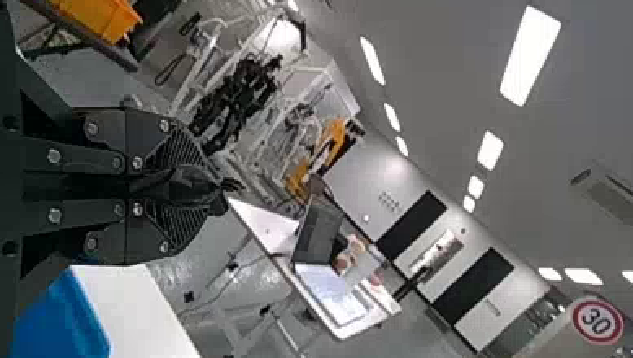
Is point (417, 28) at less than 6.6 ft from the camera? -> No.
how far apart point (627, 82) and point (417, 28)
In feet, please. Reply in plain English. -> distance from point (627, 82) to point (417, 28) is roughly 7.0 ft
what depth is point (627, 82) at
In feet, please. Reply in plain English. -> Along the camera's viewing axis, point (627, 82) is 7.6 ft out.
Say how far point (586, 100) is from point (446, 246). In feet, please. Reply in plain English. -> Going straight from point (586, 100) to point (446, 246) covers 22.1 ft.
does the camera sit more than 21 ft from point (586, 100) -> No.
